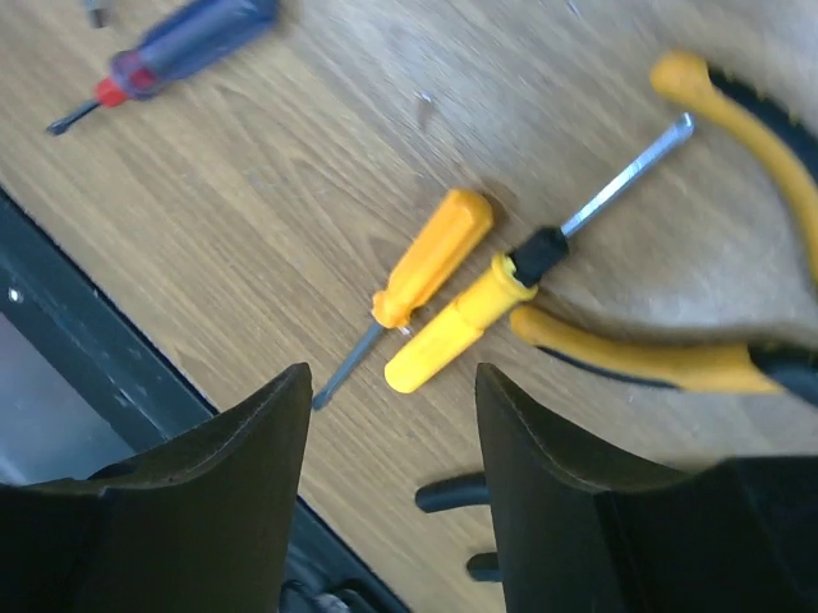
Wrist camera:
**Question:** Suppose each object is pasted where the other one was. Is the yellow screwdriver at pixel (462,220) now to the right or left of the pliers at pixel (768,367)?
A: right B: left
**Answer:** A: right

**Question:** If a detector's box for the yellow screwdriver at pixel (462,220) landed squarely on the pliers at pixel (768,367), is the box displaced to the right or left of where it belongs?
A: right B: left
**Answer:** A: right

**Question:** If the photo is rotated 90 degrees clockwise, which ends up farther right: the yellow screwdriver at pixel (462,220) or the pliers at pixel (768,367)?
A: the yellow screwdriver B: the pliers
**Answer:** A: the yellow screwdriver

